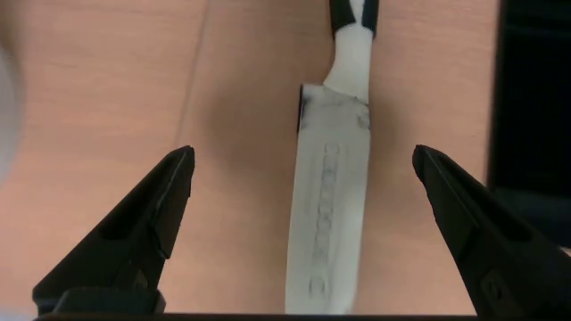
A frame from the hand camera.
### Determine whether the point at column 123, row 61 or the point at column 414, row 238 is closer to the camera.
The point at column 414, row 238, it seems.

### What's the depth of the point at column 409, row 57 in this frame?
That's 201 millimetres.

### How far away does the point at column 353, row 229 sit from the point where this was shot?
That's 170 millimetres.

### Can you tell how far the point at column 81, row 193 is from the camera?
Estimated at 190 millimetres.

### The point at column 181, row 275 is how far from the camera?
Looks like 179 millimetres.

### Give the 3D distance separating the point at column 123, row 61 and the point at column 409, row 57.
I'd say 204 millimetres.

